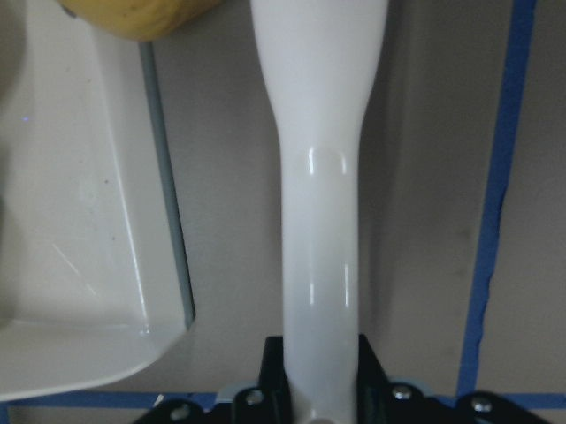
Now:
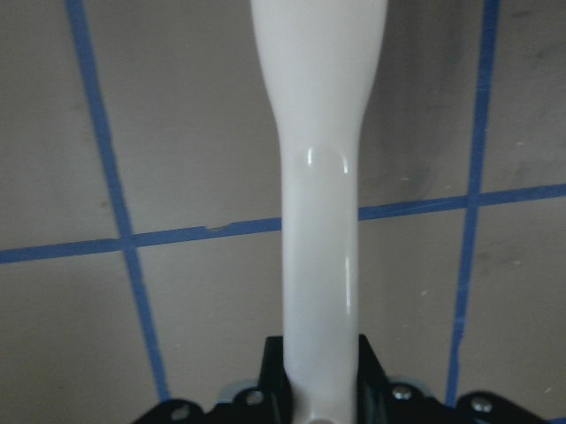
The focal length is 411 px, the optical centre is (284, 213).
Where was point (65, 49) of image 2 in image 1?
[480, 160]
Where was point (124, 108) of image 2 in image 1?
[522, 238]
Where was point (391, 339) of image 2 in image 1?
out of view
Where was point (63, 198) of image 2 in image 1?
[401, 336]
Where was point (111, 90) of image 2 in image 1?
[516, 215]
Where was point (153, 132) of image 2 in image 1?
[545, 270]
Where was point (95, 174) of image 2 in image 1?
[453, 312]
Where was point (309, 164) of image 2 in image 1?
moved
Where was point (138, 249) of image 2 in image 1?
hidden
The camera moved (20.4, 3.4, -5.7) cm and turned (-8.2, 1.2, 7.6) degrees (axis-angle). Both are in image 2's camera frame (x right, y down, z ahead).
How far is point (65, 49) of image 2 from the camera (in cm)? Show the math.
Same point in image 1: (480, 160)
Lens distortion: small
Without the rotation = (480, 160) rotated by (8.2, -1.2, -7.6) degrees = (463, 74)
Shift in x = 463 − 65 = 398 px
Pixels from centre = 463 − 284 = 179 px
Depth = (focal length × move right − pixels from centre × move ahead) / shift = (411 × 20.4 − 179 × (-5.7)) / 398 = (8384.4 − (-1020.3)) / 398 = 9404.7 / 398 = 23.6 cm
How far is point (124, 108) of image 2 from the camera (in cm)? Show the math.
Same point in image 1: (522, 238)
Lens distortion: small
Without the rotation = (522, 238) rotated by (8.2, -1.2, -7.6) degrees = (510, 148)
Shift in x = 510 − 124 = 386 px
Pixels from centre = 510 − 284 = 226 px
Depth = (focal length × move right − pixels from centre × move ahead) / shift = (411 × 20.4 − 226 × (-5.7)) / 386 = (8384.4 − (-1288.2)) / 386 = 9672.6 / 386 = 25.1 cm
